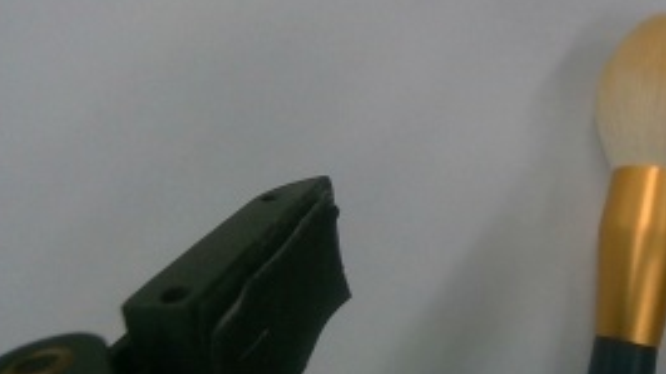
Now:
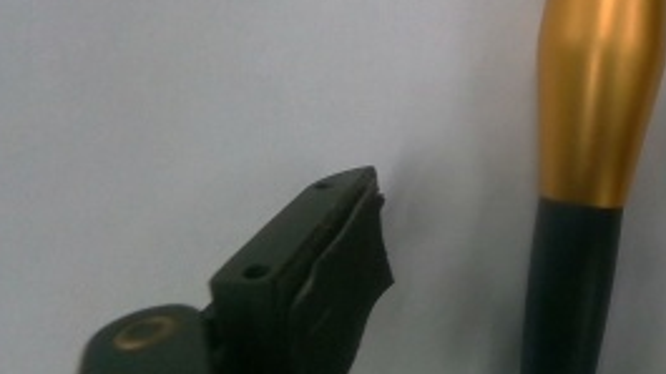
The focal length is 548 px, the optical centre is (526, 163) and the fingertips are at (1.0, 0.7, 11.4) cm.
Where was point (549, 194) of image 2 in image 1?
[601, 333]
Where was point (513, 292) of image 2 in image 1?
out of view
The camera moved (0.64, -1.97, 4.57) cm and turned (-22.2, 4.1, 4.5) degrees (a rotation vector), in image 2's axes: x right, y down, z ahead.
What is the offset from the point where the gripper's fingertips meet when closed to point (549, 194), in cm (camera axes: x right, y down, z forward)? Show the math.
Match in image 1: (601, 333)
Lens distortion: small
With the camera's turn undone = (601, 333) rotated by (22.2, -4.1, -4.5) degrees = (563, 111)
Shift in y = 111 − 194 = -83 px
Pixels from centre = 111 − 163 = -52 px
Depth = (focal length × move down − pixels from centre × move ahead) / shift = (548 × (-1.97) − (-52) × 4.57) / (-83) = (-1079.56 − (-237.64)) / (-83) = -841.92 / (-83) = 10.1 cm
Right of the camera = (x − centre x) × depth / focal length = (549 − 526) × 10.1 / 548 = 0.4 cm
Down from the camera = (y − centre y) × depth / focal length = (194 − 163) × 10.1 / 548 = 0.6 cm
Offset = (right, down, depth) − fingertips = (0.4, 0.6, 10.1) − (1.0, 0.7, 11.4) = (-0.6, -0.1, -1.3) cm
Between the fingers? yes
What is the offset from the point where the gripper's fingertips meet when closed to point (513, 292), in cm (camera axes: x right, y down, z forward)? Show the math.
Match in image 1: out of view, so can't triangulate
Estimated depth ≈ 12.0 cm
Right of the camera = (x − centre x) × depth / focal length = (513 − 526) × 12.0 / 548 = -0.3 cm
Down from the camera = (y − centre y) × depth / focal length = (292 − 163) × 12.0 / 548 = 2.8 cm
Offset = (right, down, depth) − fingertips = (-0.3, 2.8, 12.0) − (1.0, 0.7, 11.4) = (-1.3, 2.1, 0.6) cm
Between the fingers? no
